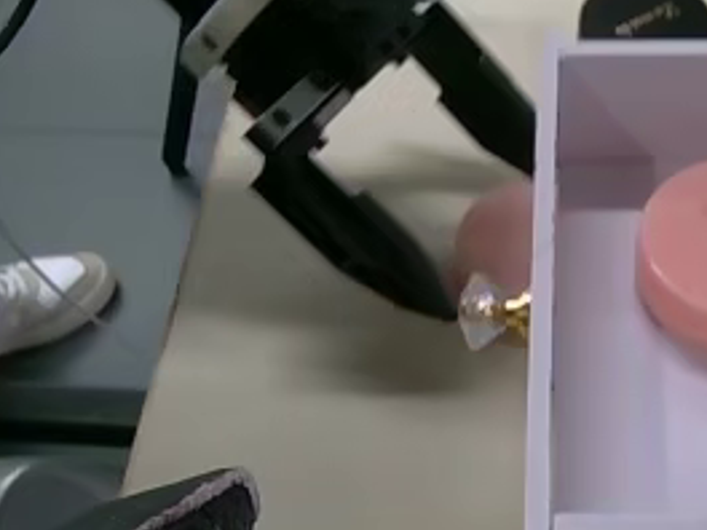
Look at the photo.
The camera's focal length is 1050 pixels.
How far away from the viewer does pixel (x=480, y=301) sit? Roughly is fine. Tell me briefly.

Looking through the camera, pixel (x=480, y=301) is about 25 centimetres away.

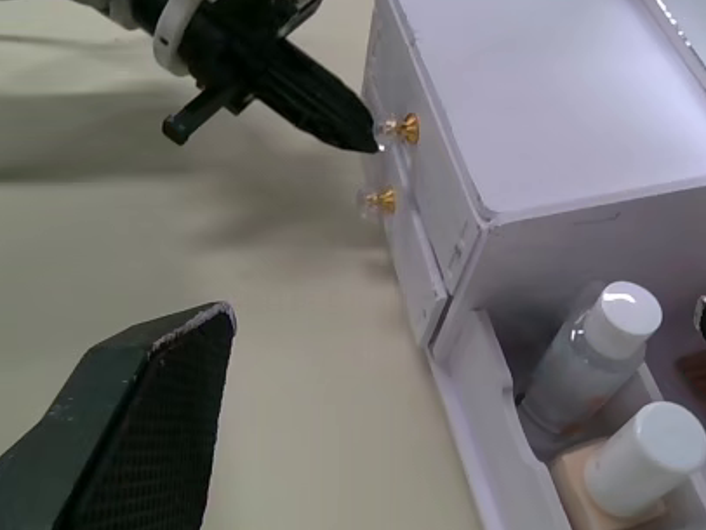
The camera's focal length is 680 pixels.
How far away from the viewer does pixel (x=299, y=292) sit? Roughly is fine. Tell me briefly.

Looking through the camera, pixel (x=299, y=292) is about 35 centimetres away.

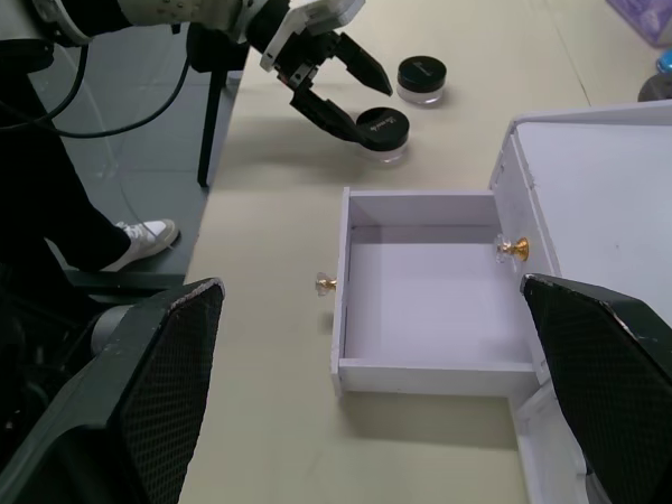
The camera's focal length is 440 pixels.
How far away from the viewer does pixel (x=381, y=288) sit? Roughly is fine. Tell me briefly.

Looking through the camera, pixel (x=381, y=288) is about 34 centimetres away.

